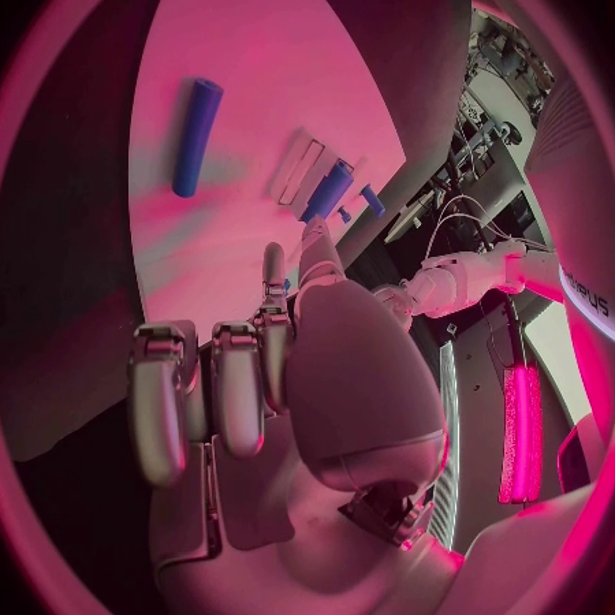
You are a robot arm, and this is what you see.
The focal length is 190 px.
Prompt: Where in the image can you see a cylinder?
Response: 193,134

Prompt: What depth would a depth sensor at the camera report for the spot at pixel 371,168? A rough figure will do.
Response: 22 cm

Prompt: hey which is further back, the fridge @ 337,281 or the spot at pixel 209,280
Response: not in view

Prompt: Is the spot at pixel 335,220 nearer the camera than the spot at pixel 145,228 is?
Response: no

